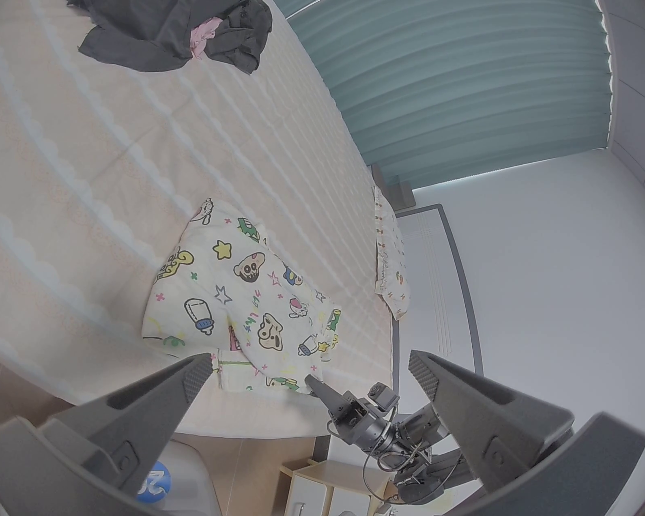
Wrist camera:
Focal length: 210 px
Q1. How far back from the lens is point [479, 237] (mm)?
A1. Approx. 1244 mm

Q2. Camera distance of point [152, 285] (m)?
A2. Approx. 0.172 m

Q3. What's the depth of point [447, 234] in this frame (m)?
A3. Approx. 1.372 m

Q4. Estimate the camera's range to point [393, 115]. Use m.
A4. Approx. 1.320 m

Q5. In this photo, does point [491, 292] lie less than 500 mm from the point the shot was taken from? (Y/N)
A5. N

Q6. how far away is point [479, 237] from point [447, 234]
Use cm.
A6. Approx. 22.4 cm

